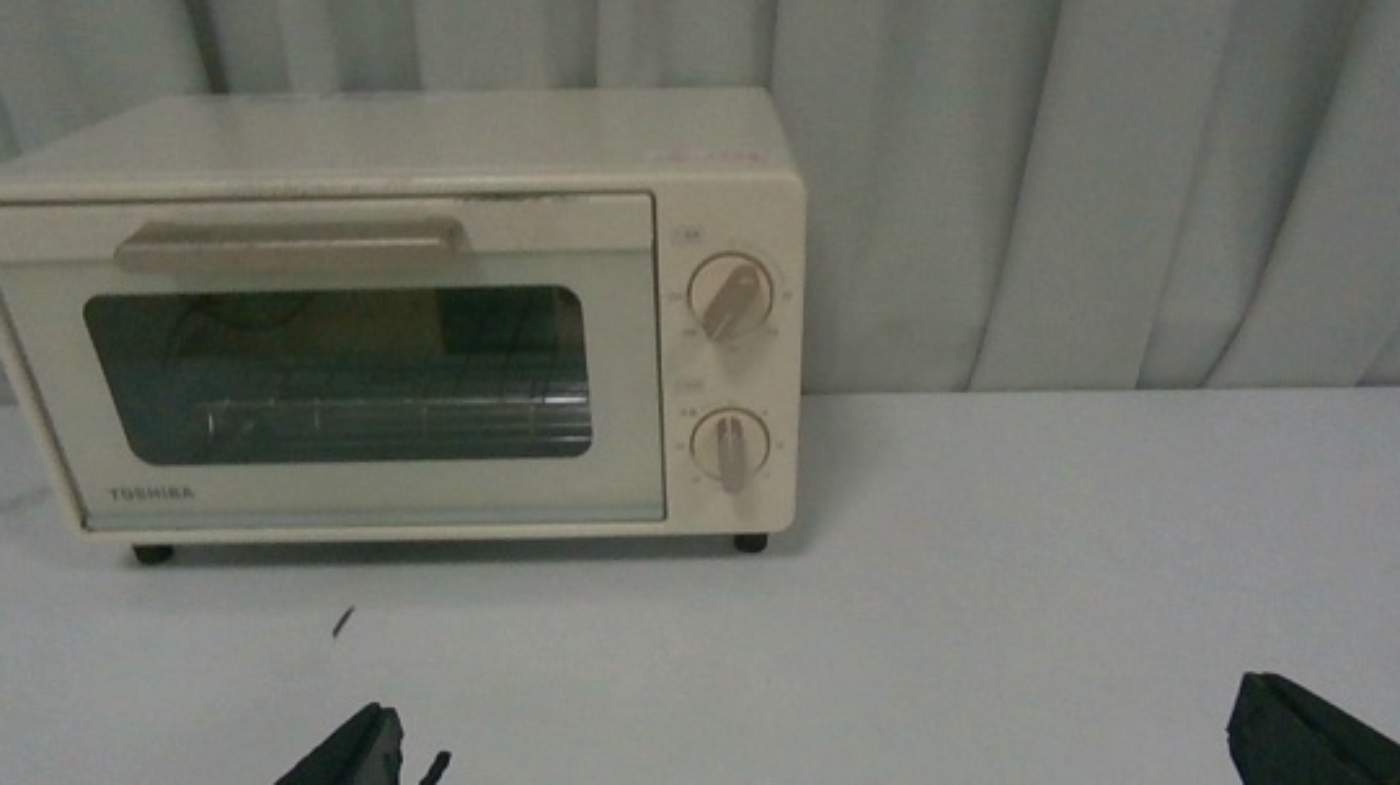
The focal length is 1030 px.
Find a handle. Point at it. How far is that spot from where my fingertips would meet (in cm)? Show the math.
Where the fingertips would meet: pixel (774, 710), depth: about 10.0 cm
Handle: pixel (166, 246), depth: about 42.0 cm
Ahead = object depth - fingertip depth = 42.0 - 10.0 = 32.0 cm
Right of the fingertips: about -22.4 cm
Down from the fingertips: about -11.8 cm
Straight-line distance = sqrt(ahead^2 + right^2 + down^2) = sqrt(32.0^2 + (-22.4)^2 + (-11.8)^2) = 40.8 cm
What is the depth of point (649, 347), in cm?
46.5
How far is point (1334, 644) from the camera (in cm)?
50.2
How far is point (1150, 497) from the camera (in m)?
0.63
